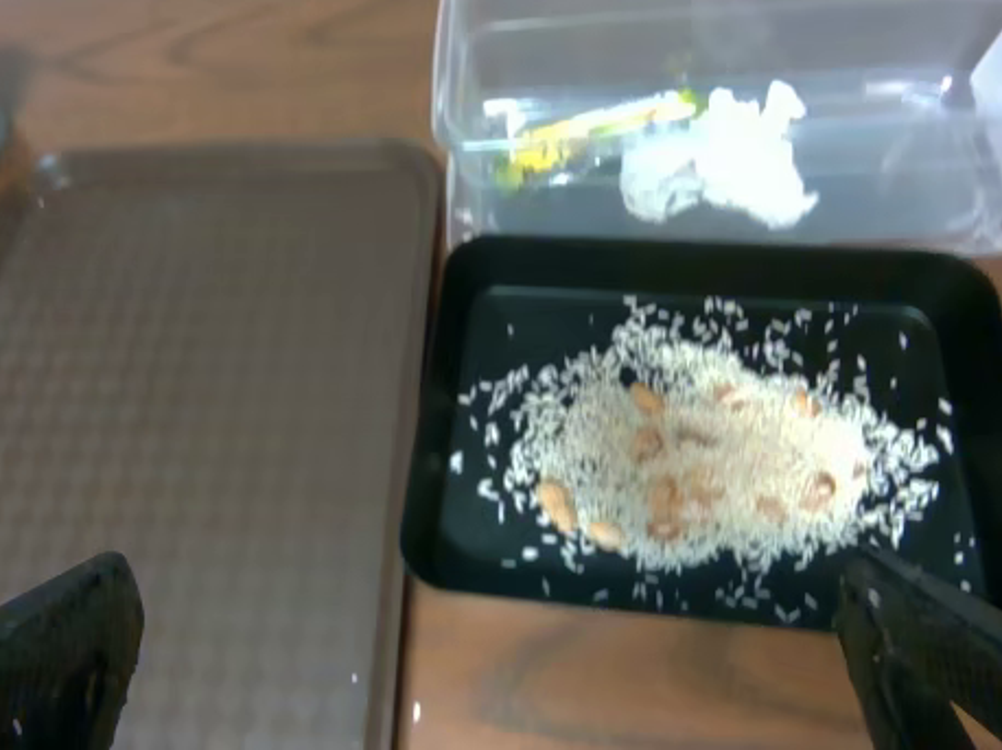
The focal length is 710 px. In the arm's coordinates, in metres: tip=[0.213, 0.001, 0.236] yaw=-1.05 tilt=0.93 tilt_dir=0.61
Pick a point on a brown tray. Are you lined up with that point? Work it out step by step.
Brown tray: at (171, 425)
Where the gripper would land if lowered straight down: (539, 701)
Error right in the picture ≈ -0.199 m
Error up in the picture ≈ 0.136 m
Picture right, in the arm's axes = (cos(yaw), sin(yaw)) = (cos(-1.05), sin(-1.05)) = (0.498, -0.867)
Picture up, in the arm's axes = (-sin(yaw), cos(yaw)) = (0.867, 0.498)
Move = error right × picture right + error up × picture up = -0.199 × (0.498, -0.867) + 0.136 × (0.867, 0.498) = (0.019, 0.240) m
Goal = tip + move = (0.213, 0.001) + (0.019, 0.240) = (0.232, 0.241) m
Length of the move = √(0.019² + 0.240²) = 0.241 m
Lined up (within 0.02 m)? 0.241 ≥ 0.02, so no
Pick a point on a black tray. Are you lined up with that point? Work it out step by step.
Black tray: at (532, 305)
Where the gripper would land if lowered straight down: (539, 701)
Error right in the picture ≈ 0.002 m
Error up in the picture ≈ 0.203 m
Picture right, in the arm's axes = (cos(yaw), sin(yaw)) = (cos(-1.05), sin(-1.05)) = (0.498, -0.867)
Picture up, in the arm's axes = (-sin(yaw), cos(yaw)) = (0.867, 0.498)
Move = error right × picture right + error up × picture up = 0.002 × (0.498, -0.867) + 0.203 × (0.867, 0.498) = (0.177, 0.099) m
Goal = tip + move = (0.213, 0.001) + (0.177, 0.099) = (0.390, 0.100) m
Length of the move = √(0.177² + 0.099²) = 0.203 m
Lined up (within 0.02 m)? 0.203 ≥ 0.02, so no
